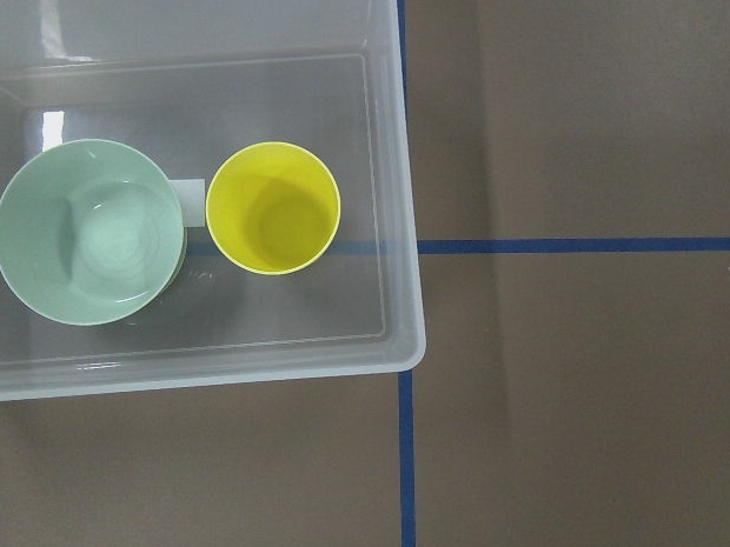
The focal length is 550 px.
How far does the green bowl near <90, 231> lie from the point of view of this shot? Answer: Estimated at 391 millimeters.
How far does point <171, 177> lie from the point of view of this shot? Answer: Estimated at 399 millimeters.
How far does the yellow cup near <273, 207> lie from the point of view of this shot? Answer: Estimated at 392 millimeters.
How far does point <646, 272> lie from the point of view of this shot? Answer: Estimated at 396 millimeters.
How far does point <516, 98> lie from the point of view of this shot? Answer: Estimated at 406 millimeters.
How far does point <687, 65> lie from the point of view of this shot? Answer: Estimated at 409 millimeters.
